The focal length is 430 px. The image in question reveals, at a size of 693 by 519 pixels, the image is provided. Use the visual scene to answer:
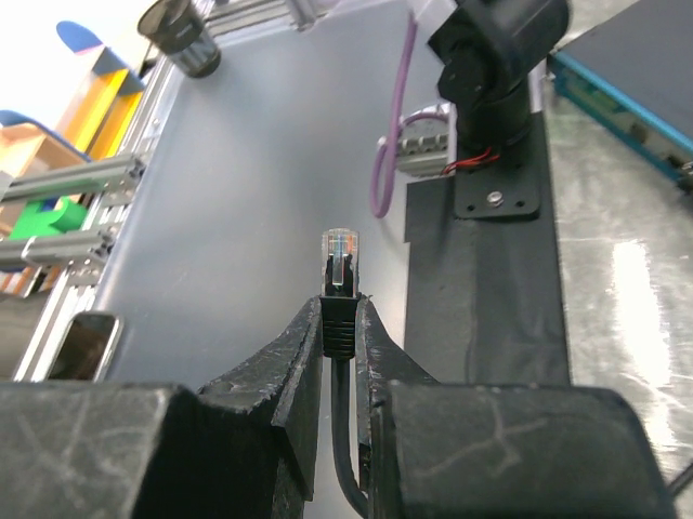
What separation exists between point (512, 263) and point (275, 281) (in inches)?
8.64

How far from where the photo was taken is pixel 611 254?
31.9cm

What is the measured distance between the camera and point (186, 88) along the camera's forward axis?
649 millimetres

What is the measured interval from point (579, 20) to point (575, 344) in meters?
0.344

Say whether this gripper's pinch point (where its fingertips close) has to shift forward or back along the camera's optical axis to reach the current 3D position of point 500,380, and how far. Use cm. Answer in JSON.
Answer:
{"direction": "forward", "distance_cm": 15.5}

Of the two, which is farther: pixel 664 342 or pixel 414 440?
pixel 664 342

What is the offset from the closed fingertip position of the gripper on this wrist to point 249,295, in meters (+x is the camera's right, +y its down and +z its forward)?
(-0.099, 0.019, 0.273)

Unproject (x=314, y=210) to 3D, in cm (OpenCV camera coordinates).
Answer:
(-4.2, -4.9, 44.2)

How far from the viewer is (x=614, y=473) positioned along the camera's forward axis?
0.030 meters

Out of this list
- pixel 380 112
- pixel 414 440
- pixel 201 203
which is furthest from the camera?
pixel 201 203

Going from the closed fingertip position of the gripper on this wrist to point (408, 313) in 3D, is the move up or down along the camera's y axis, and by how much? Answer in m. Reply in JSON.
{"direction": "down", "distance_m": 0.027}

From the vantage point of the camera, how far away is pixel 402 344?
0.343 metres

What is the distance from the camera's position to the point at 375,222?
408 mm

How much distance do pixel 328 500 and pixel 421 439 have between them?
325 mm

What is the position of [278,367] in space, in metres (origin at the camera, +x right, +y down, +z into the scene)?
(-0.015, 0.022, 0.087)

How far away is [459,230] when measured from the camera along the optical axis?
0.368m

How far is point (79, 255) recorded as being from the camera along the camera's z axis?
515 millimetres

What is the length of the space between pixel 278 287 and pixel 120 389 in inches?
15.14

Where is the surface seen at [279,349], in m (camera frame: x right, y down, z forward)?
(-0.017, 0.021, 0.097)

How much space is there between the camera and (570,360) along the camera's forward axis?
0.973 ft

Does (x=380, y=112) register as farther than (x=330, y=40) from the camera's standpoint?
No

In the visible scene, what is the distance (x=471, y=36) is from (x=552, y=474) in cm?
30.6

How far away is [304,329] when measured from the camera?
0.112 meters

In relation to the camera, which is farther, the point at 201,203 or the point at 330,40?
the point at 330,40

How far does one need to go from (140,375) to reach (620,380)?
423 millimetres

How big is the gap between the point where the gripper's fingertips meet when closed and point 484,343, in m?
0.203

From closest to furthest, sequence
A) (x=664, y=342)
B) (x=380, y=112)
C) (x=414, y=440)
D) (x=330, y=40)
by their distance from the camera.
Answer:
(x=414, y=440) → (x=664, y=342) → (x=380, y=112) → (x=330, y=40)
